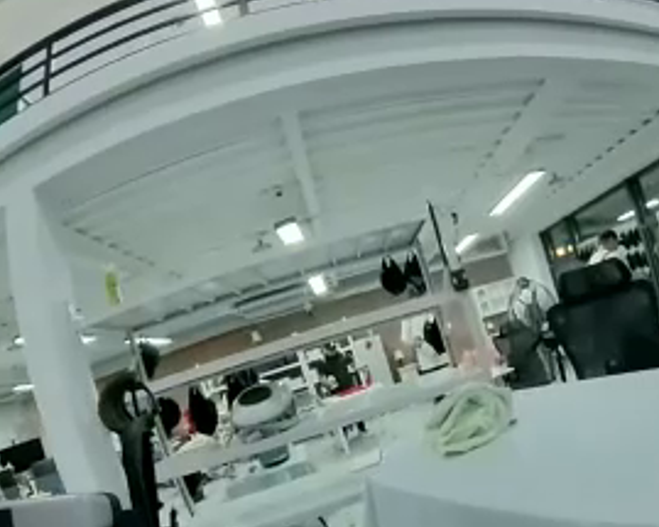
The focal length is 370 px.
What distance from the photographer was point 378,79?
76.75 inches

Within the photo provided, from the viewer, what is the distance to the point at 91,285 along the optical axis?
10.651 feet

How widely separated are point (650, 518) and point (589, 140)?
445.3cm

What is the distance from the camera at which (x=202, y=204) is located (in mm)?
3231

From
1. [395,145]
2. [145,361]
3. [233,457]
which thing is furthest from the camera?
[395,145]

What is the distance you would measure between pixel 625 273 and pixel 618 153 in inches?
136.98

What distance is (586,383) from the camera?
81.5 centimetres

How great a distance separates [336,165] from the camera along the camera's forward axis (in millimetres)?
3211

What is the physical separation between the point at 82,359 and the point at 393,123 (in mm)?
2494

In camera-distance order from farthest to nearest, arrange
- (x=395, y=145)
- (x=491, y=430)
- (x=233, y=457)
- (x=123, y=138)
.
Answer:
(x=395, y=145) > (x=123, y=138) > (x=233, y=457) > (x=491, y=430)

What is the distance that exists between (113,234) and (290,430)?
2488 millimetres

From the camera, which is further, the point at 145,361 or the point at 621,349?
the point at 145,361

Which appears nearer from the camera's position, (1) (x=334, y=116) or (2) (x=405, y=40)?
(2) (x=405, y=40)

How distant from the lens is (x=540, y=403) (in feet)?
2.621

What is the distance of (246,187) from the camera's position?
3197 mm

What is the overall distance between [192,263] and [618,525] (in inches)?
180.04

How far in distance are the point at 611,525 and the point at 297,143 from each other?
2548 mm

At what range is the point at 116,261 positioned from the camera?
349.2cm

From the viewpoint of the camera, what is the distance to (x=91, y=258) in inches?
126.01

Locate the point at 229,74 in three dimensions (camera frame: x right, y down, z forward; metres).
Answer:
(-0.523, -0.955, 1.906)

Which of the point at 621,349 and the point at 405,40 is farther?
the point at 405,40

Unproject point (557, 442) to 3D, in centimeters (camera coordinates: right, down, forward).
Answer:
(41.0, 31.3, 52.8)

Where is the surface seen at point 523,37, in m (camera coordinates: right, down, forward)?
(1.012, -1.371, 1.896)
